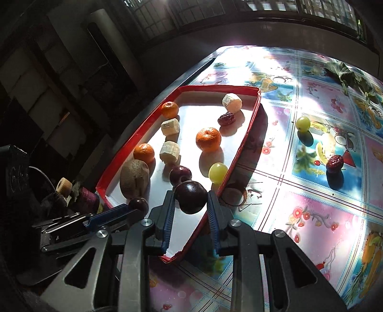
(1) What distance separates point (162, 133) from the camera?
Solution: About 26.5 centimeters from the camera.
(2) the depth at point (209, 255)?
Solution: Estimated at 13.4 centimeters.
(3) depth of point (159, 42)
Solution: It's 133.7 centimeters away.
